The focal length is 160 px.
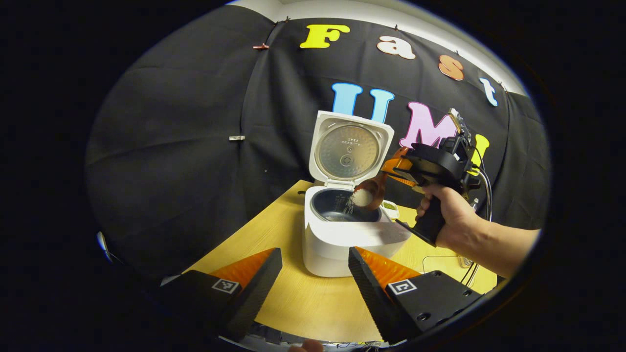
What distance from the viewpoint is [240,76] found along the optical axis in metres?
0.626

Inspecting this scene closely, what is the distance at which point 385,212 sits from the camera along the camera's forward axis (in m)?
0.417

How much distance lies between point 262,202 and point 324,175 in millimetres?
666

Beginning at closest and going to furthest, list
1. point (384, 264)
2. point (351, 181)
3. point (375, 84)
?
point (384, 264) < point (351, 181) < point (375, 84)

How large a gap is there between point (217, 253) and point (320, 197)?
36.1 cm

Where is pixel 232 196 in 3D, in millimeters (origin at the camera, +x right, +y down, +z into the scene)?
(-541, 117, 923)

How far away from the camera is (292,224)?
0.518m

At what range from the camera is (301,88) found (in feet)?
2.380

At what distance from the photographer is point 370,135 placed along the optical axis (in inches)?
16.67

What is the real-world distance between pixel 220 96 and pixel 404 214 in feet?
3.813

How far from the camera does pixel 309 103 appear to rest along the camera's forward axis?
755 millimetres

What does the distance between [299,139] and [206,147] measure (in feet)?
1.678

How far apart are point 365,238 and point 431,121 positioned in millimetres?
811

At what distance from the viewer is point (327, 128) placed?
1.370 ft

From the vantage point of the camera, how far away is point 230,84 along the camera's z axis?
598 mm

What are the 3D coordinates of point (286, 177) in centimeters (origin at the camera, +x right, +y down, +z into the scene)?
(-17.8, -2.1, 96.0)

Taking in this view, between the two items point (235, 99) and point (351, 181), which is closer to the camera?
point (351, 181)

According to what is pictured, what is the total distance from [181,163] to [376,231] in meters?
0.806

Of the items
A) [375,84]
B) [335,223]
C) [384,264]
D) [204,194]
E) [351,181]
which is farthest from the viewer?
[204,194]

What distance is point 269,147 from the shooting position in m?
0.890

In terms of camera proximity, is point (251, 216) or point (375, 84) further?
point (251, 216)

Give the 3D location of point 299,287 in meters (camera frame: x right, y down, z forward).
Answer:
(-0.036, 0.274, 0.274)
